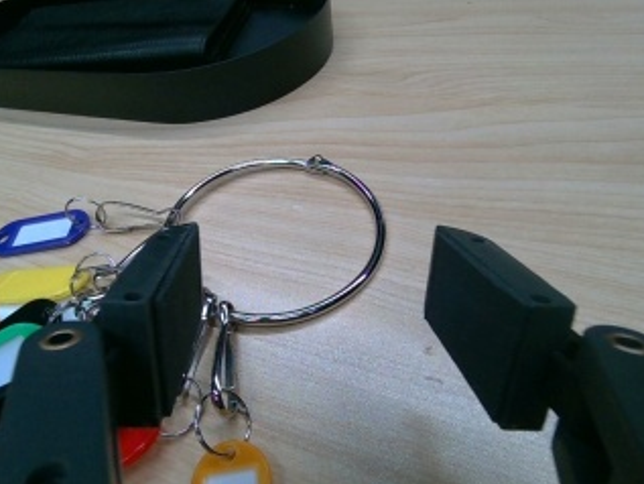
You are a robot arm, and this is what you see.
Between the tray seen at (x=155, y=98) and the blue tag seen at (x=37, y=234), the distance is 9cm.
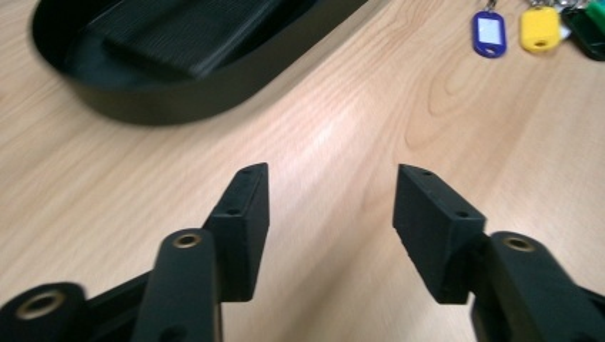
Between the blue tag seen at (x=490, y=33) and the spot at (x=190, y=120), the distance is 21cm.
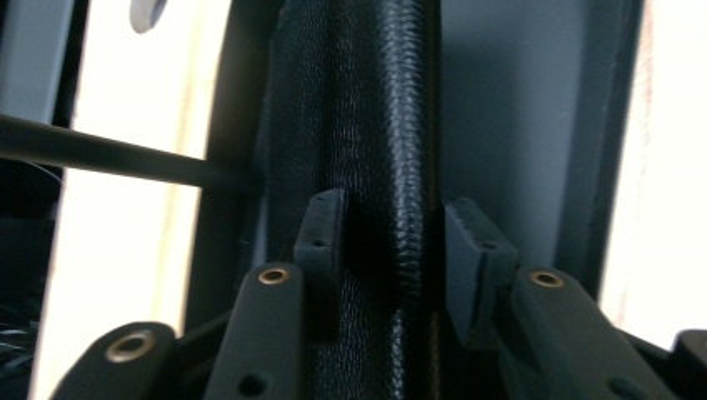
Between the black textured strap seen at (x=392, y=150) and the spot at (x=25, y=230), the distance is 151cm.
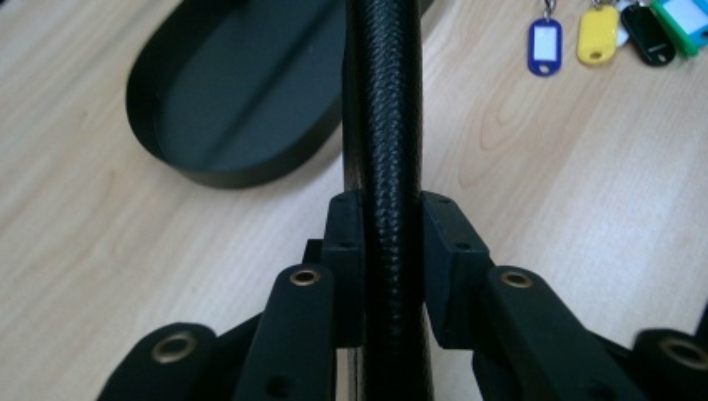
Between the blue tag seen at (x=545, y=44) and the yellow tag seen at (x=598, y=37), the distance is 3cm.
